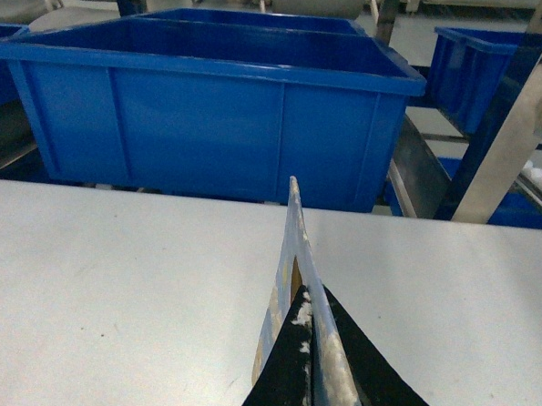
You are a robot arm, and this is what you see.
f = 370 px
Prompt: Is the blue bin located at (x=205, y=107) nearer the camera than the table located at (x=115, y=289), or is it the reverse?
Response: The table.

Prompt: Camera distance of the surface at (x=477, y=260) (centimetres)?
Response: 34.3 centimetres.

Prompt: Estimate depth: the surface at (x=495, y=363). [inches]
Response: 10.6 inches.

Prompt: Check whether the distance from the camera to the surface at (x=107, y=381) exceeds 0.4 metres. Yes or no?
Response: No.

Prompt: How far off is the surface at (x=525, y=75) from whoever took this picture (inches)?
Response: 10.9 inches.

